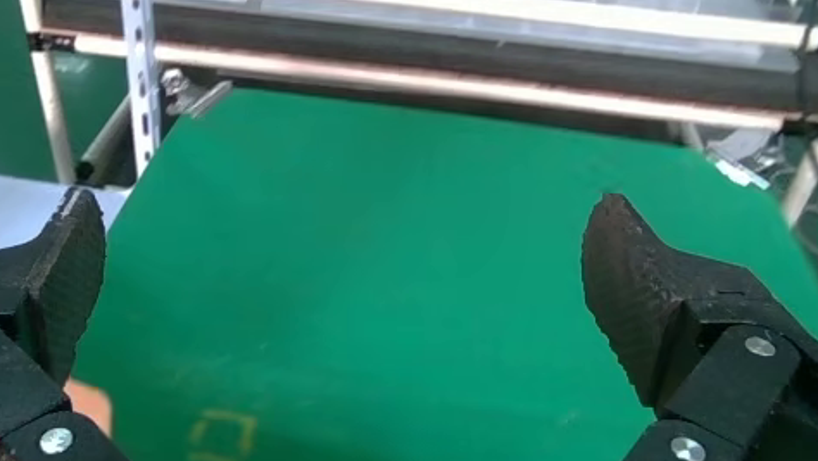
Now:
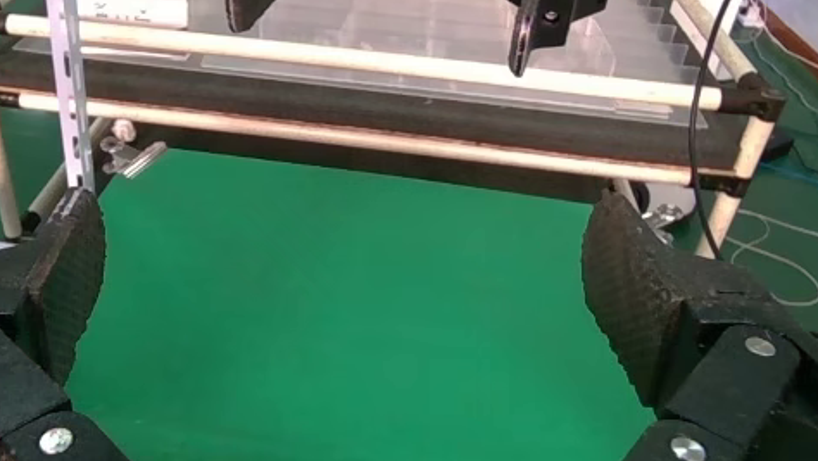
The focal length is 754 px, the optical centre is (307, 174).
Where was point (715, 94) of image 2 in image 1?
[817, 31]
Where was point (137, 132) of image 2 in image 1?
[191, 78]
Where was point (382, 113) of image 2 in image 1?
[451, 55]
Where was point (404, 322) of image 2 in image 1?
[492, 263]
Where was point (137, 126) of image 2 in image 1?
[190, 73]
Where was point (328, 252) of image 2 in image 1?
[407, 192]
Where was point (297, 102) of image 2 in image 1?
[362, 44]
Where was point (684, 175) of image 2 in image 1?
[774, 121]
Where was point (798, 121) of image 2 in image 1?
out of view
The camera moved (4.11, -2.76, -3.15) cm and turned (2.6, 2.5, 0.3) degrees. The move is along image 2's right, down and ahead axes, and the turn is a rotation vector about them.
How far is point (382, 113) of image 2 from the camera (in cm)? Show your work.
Match in image 1: (451, 55)
Lens distortion: small
Corrected for the turn = (451, 55) rotated by (-2.6, -2.5, -0.3) degrees = (416, 90)
Parallax in x = 416 - 382 = 34 px
Pixels from centre = 416 - 307 = 109 px
Depth = (focal length × move right - pixels from centre × move ahead) / parallax = (754 × 4.11 - 109 × (-3.15)) / 34 = (3098.94 - (-343.35)) / 34 = 3442.29 / 34 = 101.2 cm
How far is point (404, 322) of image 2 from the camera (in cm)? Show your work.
Match in image 1: (492, 263)
Lens distortion: small
Corrected for the turn = (492, 263) rotated by (-2.6, -2.5, -0.3) degrees = (459, 296)
Parallax in x = 459 - 404 = 55 px
Pixels from centre = 459 - 307 = 152 px
Depth = (focal length × move right - pixels from centre × move ahead) / parallax = (754 × 4.11 - 152 × (-3.15)) / 55 = (3098.94 - (-478.8)) / 55 = 3577.74 / 55 = 65.0 cm
